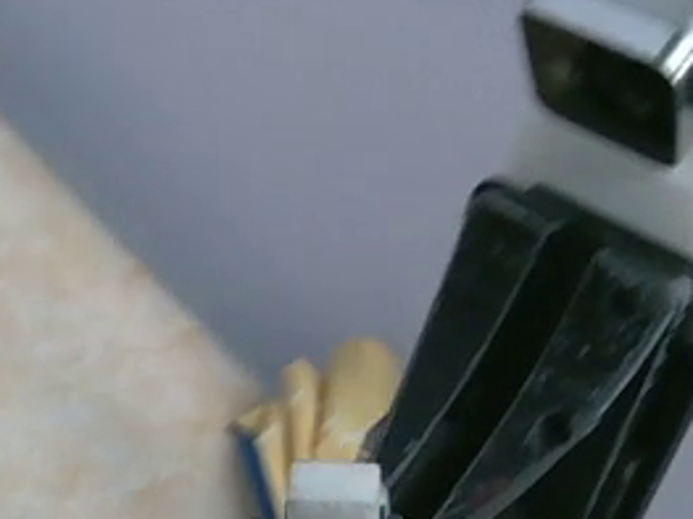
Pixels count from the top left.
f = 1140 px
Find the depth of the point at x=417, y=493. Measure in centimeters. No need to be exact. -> Depth: 27 cm.
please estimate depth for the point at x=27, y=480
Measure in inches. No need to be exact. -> Estimated at 20 in.
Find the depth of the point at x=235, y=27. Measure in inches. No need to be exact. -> Estimated at 30 in.
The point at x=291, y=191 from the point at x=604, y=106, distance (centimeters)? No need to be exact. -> roughly 50 cm
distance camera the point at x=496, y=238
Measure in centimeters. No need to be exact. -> The depth is 28 cm.
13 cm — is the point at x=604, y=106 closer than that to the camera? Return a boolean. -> false
